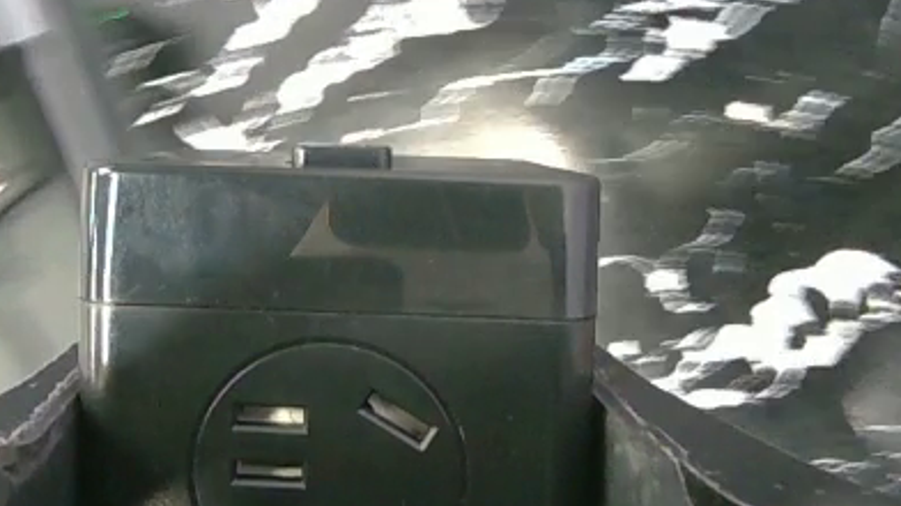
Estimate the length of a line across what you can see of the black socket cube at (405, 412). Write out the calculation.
Physical span ≈ 5.8 cm
Endpoints: (82, 397), (587, 421)
Apparent span = √((587 − 82)² + (421 − 397)²) = 506 px
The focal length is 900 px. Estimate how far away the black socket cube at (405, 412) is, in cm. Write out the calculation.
Depth = focal length × physical span / apparent span = 900 × 5.8 / 506 = 10.3 cm
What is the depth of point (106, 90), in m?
0.41
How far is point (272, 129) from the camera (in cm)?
36.2
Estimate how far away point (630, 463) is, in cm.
9.3
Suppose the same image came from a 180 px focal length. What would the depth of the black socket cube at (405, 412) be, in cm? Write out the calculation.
Depth = focal length × physical span / apparent span = 180 × 5.8 / 506 = 2.1 cm
